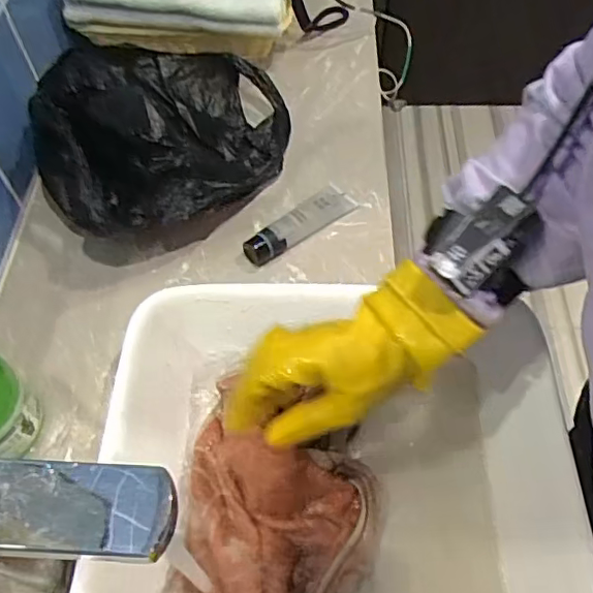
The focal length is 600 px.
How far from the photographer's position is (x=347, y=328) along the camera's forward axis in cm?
43.2

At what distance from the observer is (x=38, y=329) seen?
1.944 feet

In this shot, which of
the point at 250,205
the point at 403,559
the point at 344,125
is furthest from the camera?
the point at 344,125

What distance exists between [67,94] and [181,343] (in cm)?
28.0

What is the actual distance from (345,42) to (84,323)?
0.53 m

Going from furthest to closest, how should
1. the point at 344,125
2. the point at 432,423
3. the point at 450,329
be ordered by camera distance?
1. the point at 344,125
2. the point at 432,423
3. the point at 450,329

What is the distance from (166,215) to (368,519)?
0.34m

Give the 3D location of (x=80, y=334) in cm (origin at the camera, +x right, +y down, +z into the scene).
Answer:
(-21.4, 3.7, 59.1)

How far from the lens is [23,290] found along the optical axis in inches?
23.92

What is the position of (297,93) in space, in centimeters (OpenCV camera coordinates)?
(0.1, -26.0, 76.6)

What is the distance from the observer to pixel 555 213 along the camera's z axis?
1.244ft

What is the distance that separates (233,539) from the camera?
1.643ft

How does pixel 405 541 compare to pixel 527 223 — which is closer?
pixel 527 223

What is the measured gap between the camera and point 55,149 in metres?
0.59

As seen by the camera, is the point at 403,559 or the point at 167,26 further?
the point at 167,26

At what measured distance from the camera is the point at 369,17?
850mm

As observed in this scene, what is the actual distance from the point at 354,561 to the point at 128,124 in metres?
0.45

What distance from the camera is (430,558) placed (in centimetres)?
51.0

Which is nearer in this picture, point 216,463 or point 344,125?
point 216,463

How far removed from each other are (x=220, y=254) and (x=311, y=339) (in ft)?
0.81

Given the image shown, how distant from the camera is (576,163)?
0.37 m

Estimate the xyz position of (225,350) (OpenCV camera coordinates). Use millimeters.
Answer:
(-67, 52, 571)
